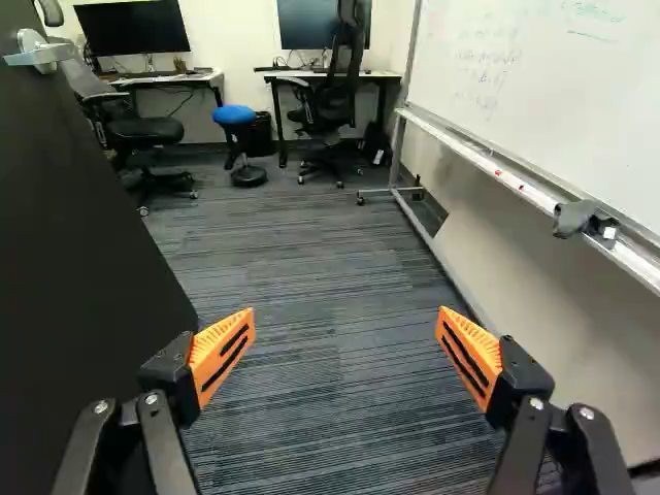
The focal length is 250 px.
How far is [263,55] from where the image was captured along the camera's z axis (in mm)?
2335

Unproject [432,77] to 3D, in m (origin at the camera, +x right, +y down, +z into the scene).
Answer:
(0.475, -0.922, 1.237)

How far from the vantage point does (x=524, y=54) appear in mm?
731

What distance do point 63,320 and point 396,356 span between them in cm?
100.0

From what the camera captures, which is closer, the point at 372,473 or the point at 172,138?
the point at 372,473

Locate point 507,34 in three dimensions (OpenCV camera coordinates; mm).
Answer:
(552, -735, 778)

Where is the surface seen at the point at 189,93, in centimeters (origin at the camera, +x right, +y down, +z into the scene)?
(-153.1, -168.9, 246.9)

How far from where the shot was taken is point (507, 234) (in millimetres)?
1020

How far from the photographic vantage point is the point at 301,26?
2.07 m

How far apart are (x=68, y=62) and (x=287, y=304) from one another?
2.07 m

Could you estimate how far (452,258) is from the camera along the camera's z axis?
1.38m

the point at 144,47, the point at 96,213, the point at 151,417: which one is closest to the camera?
the point at 151,417

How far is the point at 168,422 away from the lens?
9.4cm

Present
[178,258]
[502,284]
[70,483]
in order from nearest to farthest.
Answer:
[70,483] < [502,284] < [178,258]

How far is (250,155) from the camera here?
2745mm

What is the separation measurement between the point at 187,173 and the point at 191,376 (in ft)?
8.63

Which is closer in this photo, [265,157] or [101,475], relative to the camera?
[101,475]

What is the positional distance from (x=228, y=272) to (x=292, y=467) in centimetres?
98.0

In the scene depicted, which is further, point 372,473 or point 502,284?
point 502,284

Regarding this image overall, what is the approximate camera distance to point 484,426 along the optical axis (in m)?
0.84

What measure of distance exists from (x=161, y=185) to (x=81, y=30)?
1466 millimetres

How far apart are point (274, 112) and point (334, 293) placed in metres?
2.38

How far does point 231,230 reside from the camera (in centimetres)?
169.9
